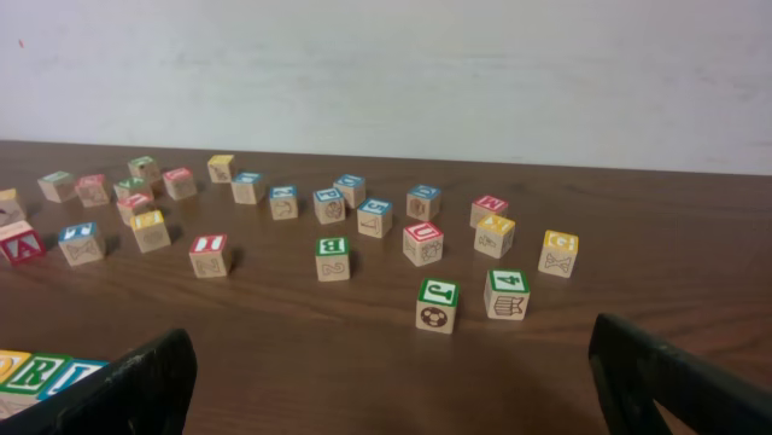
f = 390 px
Distance the end effector must still advance to come level with the yellow block at 561,241? Roughly is fine.
About 26 cm along the axis.
The yellow block at 561,241 is on the left or the right of the end effector?
Right, as far as I can tell.
